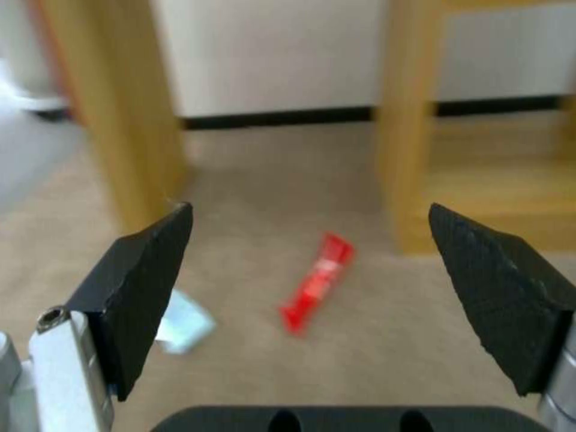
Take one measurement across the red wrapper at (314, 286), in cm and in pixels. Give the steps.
Actual size ≈ 22.5 cm
Edge pixels: (288, 330), (343, 239)
Apparent size = √((343 − 288)² + (330 − 239)²) = 106 px
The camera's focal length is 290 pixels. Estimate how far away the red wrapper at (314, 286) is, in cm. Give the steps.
Distance from the camera = focal length × actual size / apparent size = 290 × 22.5 / 106 = 61.6 cm
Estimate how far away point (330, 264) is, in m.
0.650
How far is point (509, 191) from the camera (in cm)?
67.5
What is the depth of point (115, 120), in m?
0.670
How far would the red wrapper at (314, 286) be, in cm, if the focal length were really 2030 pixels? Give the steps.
Distance from the camera = focal length × actual size / apparent size = 2030 × 22.5 / 106 = 430.9 cm
